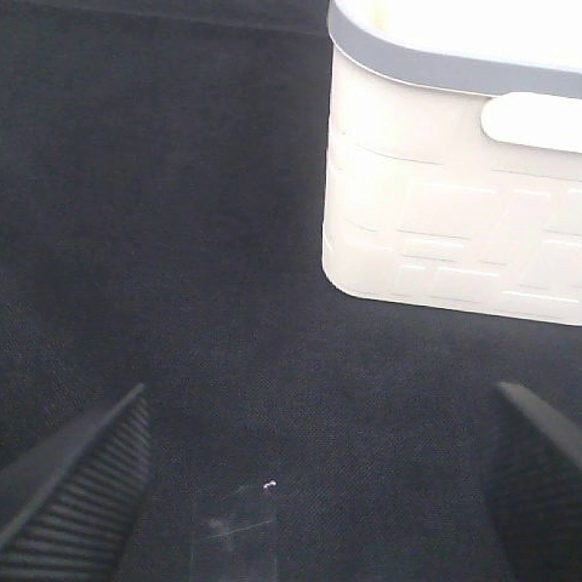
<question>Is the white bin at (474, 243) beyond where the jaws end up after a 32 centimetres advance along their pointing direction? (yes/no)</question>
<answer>No</answer>
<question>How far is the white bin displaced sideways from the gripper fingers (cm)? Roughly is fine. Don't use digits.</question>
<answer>Right by ten centimetres</answer>
